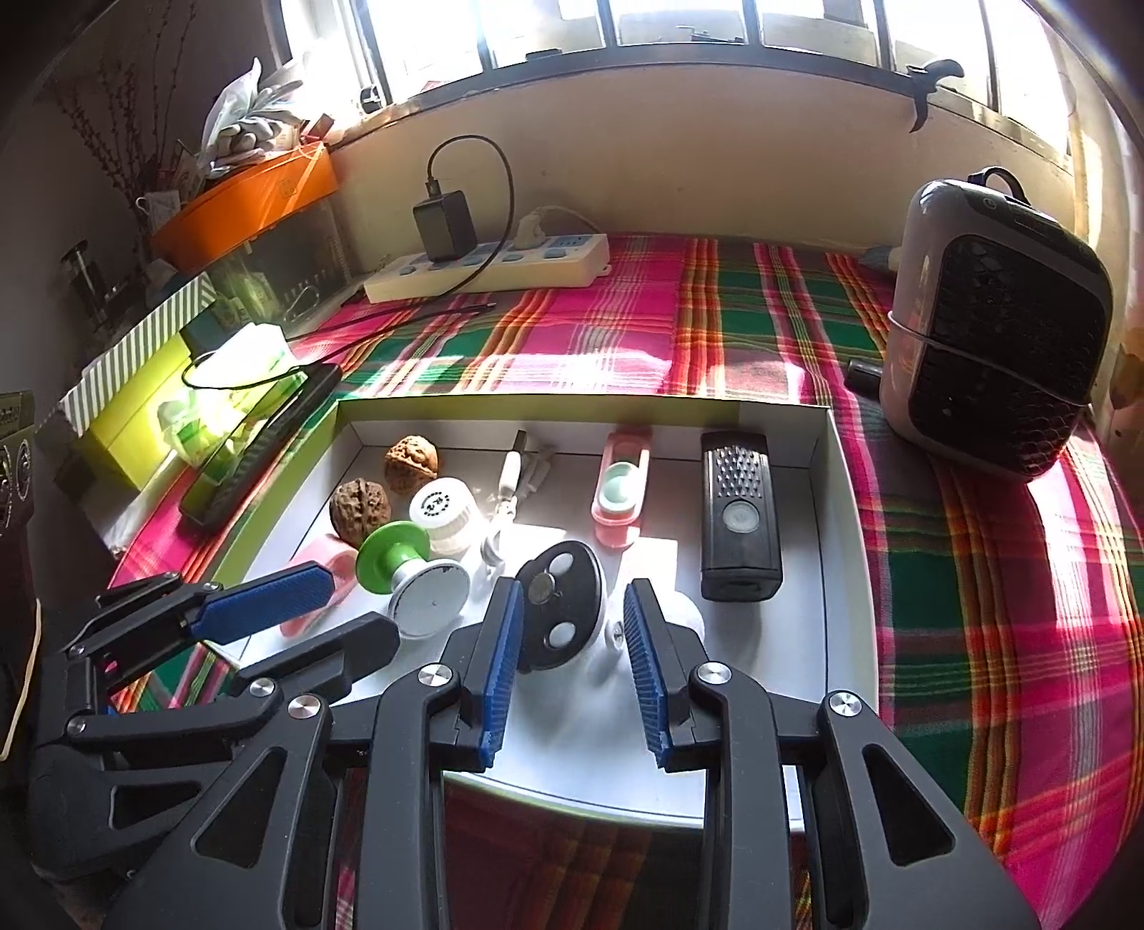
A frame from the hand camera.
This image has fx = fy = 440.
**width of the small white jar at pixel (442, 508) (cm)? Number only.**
2.4

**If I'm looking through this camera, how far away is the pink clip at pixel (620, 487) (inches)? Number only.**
6.3

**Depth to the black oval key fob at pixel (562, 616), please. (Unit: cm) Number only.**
13.3

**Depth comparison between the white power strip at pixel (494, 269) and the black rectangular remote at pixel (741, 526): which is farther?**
white power strip

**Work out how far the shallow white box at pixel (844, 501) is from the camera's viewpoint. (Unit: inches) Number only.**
5.1

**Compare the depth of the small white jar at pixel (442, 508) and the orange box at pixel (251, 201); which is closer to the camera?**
small white jar

